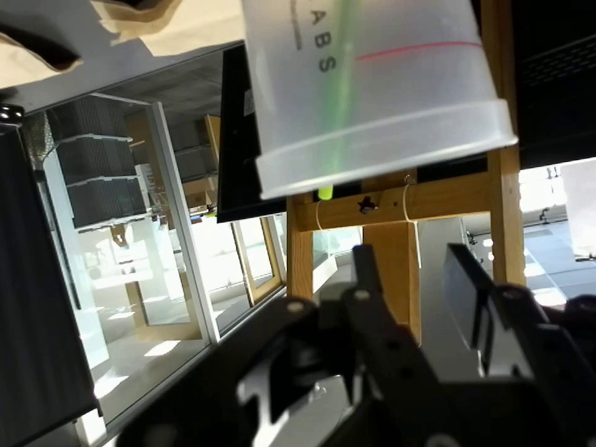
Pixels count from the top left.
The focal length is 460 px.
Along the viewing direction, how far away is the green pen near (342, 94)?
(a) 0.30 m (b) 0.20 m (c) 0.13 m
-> (c)
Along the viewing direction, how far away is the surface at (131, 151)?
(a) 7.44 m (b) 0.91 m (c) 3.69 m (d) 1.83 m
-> (c)
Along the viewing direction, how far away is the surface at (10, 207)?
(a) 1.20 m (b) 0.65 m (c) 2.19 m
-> (c)
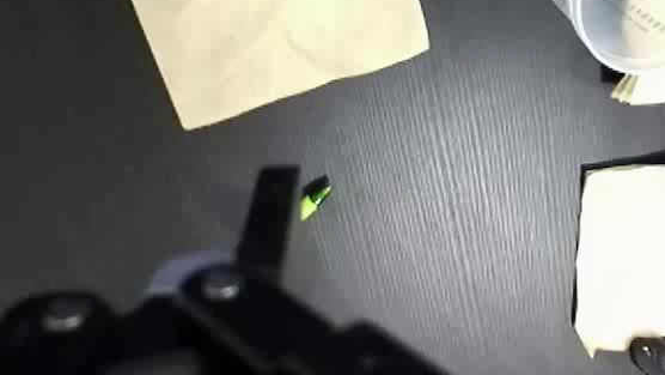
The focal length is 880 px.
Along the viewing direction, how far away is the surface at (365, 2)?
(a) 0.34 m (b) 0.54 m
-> (b)
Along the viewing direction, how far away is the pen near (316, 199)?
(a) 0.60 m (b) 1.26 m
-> (a)
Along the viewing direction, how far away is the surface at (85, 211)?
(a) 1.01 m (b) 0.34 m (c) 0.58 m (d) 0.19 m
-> (c)
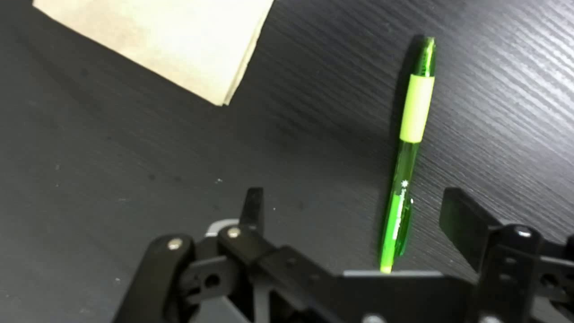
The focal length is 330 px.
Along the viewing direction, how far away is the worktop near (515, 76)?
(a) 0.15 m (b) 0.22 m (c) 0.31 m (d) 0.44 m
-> (a)
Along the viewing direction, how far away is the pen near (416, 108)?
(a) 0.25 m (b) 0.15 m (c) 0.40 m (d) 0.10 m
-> (b)
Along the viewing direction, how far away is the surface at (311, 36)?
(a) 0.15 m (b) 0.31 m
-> (a)
